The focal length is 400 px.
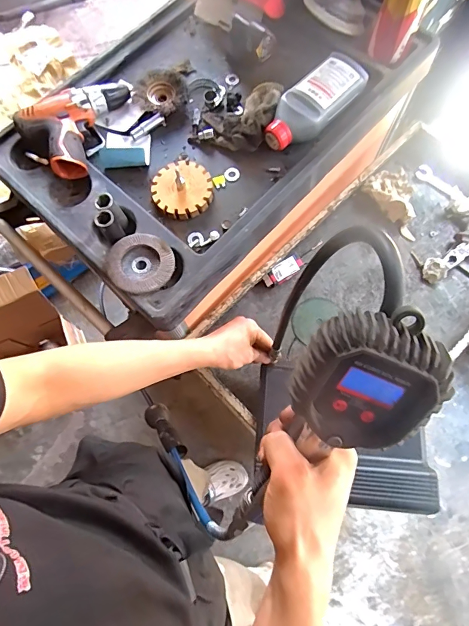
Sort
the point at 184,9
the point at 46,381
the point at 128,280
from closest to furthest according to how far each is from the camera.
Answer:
1. the point at 46,381
2. the point at 128,280
3. the point at 184,9

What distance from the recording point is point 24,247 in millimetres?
644

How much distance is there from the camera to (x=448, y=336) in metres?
0.685

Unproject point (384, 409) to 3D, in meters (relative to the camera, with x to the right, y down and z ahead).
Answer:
(0.092, 0.059, 0.244)

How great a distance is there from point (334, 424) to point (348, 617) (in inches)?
46.19

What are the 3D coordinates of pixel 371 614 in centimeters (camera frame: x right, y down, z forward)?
(37.9, 83.3, 109.6)

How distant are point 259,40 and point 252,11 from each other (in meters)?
0.082

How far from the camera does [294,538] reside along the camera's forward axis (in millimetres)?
268

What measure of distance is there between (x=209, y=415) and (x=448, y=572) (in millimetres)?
810

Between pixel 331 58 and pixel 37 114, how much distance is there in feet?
1.410

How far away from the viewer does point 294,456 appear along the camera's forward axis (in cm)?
27.3

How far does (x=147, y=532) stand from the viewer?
1.243ft

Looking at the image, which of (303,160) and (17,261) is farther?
(17,261)

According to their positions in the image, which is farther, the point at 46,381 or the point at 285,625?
the point at 46,381

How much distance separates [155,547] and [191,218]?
0.413 metres

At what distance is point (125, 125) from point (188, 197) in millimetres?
182

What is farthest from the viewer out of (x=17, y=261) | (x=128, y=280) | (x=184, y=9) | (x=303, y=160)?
(x=17, y=261)

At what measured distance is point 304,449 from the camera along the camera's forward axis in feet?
0.932

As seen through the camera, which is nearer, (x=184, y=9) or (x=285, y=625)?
(x=285, y=625)

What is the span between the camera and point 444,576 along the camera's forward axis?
1.106 meters

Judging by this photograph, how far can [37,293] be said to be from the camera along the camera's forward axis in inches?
44.80

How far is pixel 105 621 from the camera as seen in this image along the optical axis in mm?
266

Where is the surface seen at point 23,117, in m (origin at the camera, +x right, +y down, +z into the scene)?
(-0.300, -0.277, 0.563)
